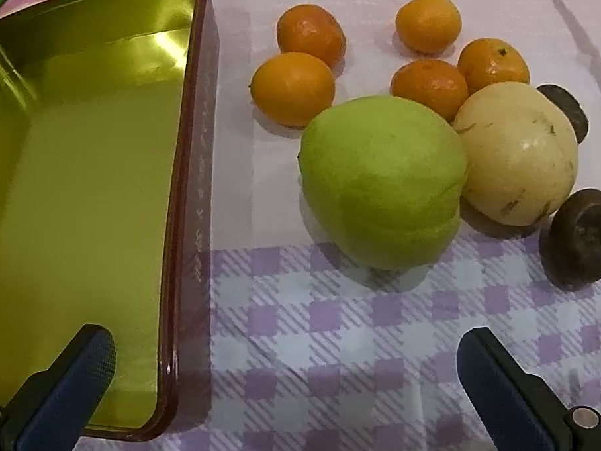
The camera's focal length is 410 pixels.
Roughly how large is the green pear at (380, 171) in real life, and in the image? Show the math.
True size: about 6.3 cm
Endpoints: (368, 266), (391, 97)
Size in the image = sqrt((391 - 368)^2 + (266 - 97)^2) = 171 px
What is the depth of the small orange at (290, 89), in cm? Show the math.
True size: about 3.7 cm
Endpoints: (263, 112), (323, 62)
Size in the image = sqrt((323 - 263)^2 + (112 - 62)^2) = 78 px
Distance from the camera = focal length * true size / size in the image = 410 * 3.7 / 78 = 19.4 cm
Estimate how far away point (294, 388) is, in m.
0.15
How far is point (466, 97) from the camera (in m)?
0.18
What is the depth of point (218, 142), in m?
0.20
